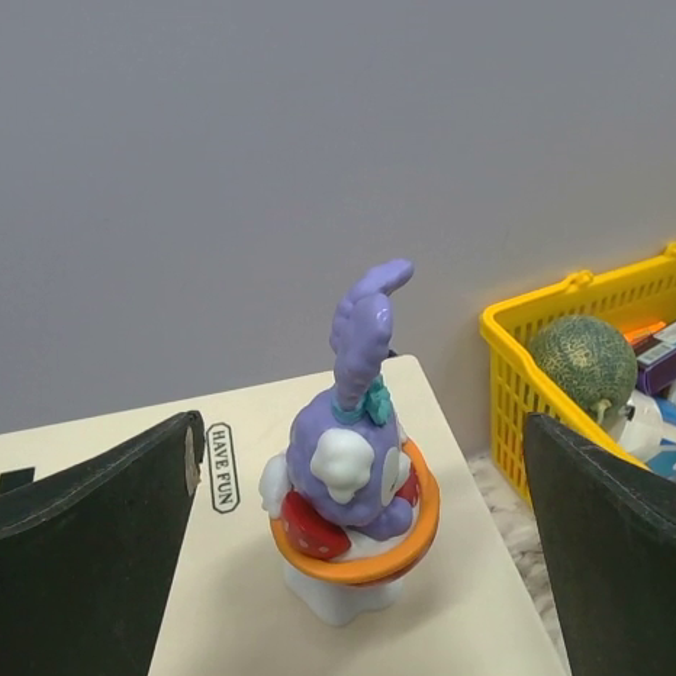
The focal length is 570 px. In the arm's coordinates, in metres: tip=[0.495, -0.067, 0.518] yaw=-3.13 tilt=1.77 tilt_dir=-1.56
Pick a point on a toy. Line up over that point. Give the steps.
Toy: pixel (350, 493)
Where the gripper would land: (361, 426)
Error right in the image: about -0.001 m
Error up in the image: about -0.025 m
Image right, in the arm's axes = (cos(yaw), sin(yaw)) = (cos(-3.13), sin(-3.13)) = (-1.000, -0.012)
Image up, in the arm's axes = (-sin(yaw), cos(yaw)) = (0.012, -1.000)
Move = error right * image right + error up * image up = -0.001 * (-1.000, -0.012) + (-0.025) * (0.012, -1.000) = (0.001, 0.025) m
Target = tip + move = (0.495, -0.067) + (0.001, 0.025) = (0.496, -0.042) m
Distance to move = sqrt(0.001^2 + 0.025^2) = 0.025 m
Already lined up (within 0.02 m)? 0.025 >= 0.02, so no
